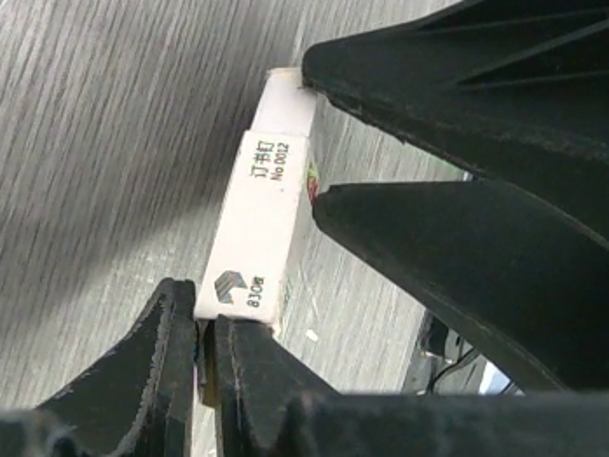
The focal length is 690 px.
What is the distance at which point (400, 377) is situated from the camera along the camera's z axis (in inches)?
12.37

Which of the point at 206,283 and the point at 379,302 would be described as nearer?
the point at 206,283

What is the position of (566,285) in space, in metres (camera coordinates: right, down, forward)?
(0.063, 0.014, 0.176)

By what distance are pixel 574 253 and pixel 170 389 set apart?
0.418 feet

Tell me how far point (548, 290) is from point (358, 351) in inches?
4.26

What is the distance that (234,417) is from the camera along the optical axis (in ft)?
0.250

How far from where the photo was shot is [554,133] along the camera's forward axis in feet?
0.414

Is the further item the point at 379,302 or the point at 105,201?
the point at 379,302

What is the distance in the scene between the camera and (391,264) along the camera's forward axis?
0.610 ft

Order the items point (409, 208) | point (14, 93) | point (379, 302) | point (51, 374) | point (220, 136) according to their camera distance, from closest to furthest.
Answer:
1. point (14, 93)
2. point (51, 374)
3. point (220, 136)
4. point (409, 208)
5. point (379, 302)

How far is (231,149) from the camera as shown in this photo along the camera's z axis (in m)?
0.178

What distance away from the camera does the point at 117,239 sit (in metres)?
0.151

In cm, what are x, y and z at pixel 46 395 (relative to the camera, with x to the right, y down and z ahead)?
(-5.6, 3.6, 14.3)

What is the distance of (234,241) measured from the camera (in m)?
0.133

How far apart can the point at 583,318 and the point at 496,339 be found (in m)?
0.020

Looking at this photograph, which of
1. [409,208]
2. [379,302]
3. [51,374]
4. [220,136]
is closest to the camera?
[51,374]

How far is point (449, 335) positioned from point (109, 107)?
23.9cm

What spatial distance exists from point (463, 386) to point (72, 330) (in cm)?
28.9

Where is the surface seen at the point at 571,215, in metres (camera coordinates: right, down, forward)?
(0.047, -0.002, 0.129)

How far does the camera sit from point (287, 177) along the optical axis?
14.5cm

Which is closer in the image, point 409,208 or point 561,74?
point 561,74

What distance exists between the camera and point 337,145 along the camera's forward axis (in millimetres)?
222

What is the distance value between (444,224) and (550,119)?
2.25 inches
